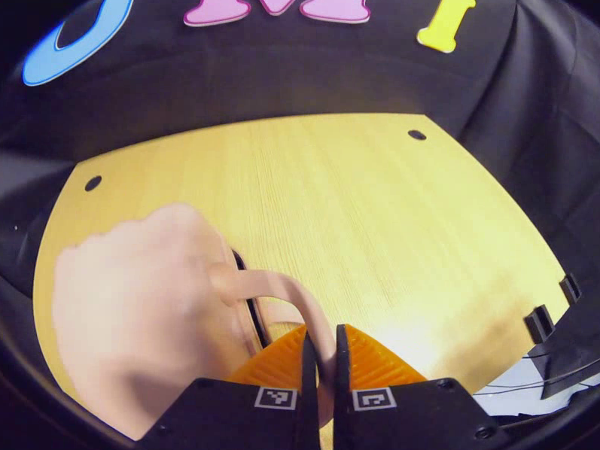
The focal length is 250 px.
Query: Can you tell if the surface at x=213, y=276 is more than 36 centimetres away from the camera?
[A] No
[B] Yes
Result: [A]
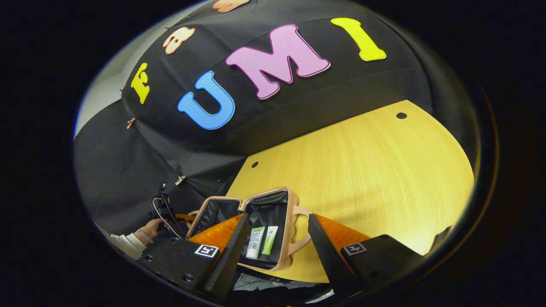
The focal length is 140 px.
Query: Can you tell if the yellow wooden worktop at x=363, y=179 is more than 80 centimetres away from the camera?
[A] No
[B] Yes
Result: [A]
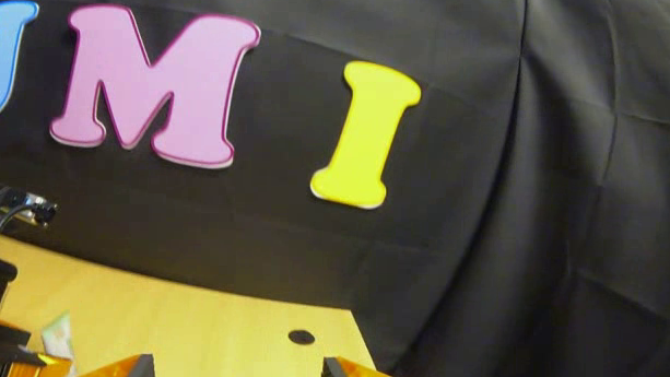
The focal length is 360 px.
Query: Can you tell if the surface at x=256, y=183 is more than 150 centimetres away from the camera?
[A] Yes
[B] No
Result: [B]
